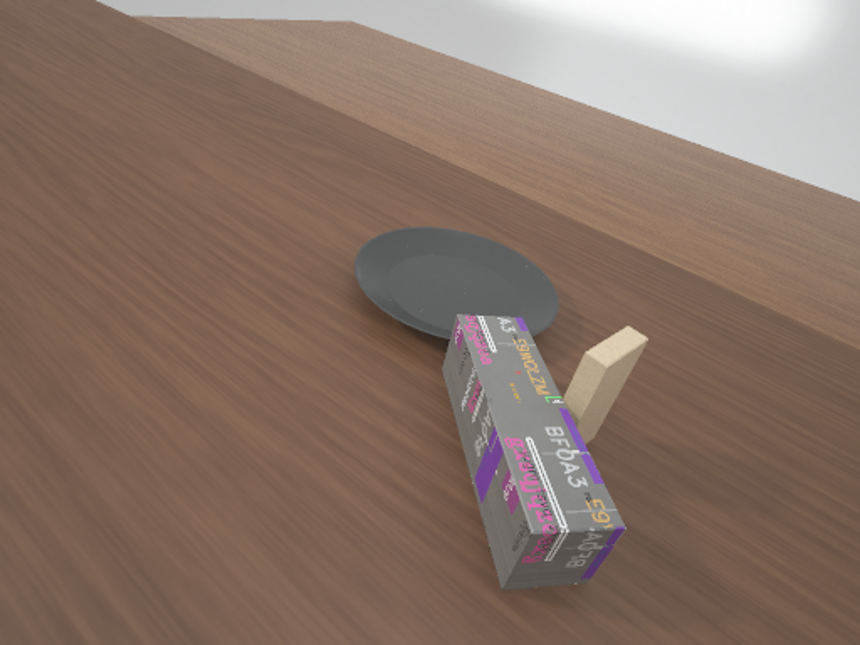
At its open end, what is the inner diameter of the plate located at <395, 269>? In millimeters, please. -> 164 mm.
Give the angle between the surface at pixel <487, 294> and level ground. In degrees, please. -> 0 degrees.
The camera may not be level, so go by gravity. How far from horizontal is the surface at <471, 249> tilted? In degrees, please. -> 25 degrees.
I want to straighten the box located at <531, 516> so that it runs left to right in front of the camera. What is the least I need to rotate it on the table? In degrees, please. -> 80 degrees.
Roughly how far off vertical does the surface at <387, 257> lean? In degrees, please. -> 66 degrees.
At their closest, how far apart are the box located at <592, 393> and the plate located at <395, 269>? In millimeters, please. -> 68 mm.
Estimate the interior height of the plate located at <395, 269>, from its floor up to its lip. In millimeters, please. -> 13 mm.
